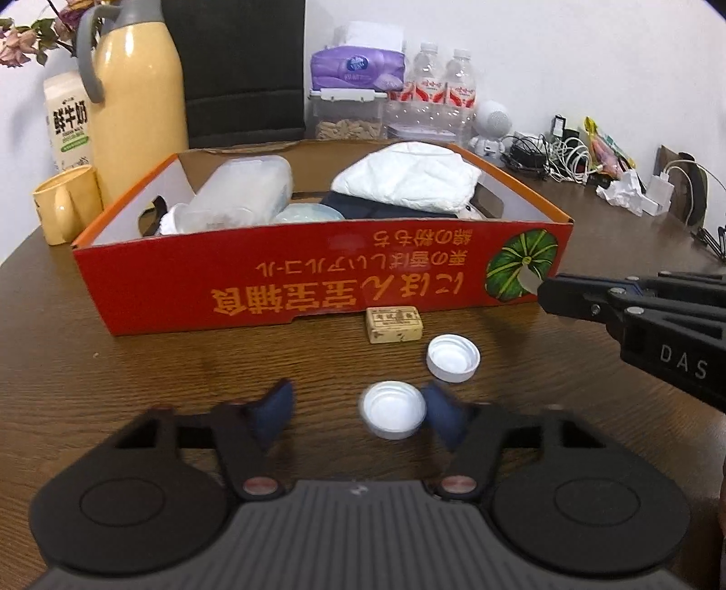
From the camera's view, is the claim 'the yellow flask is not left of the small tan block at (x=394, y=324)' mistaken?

Yes

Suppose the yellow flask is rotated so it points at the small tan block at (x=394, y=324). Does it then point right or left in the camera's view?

Right

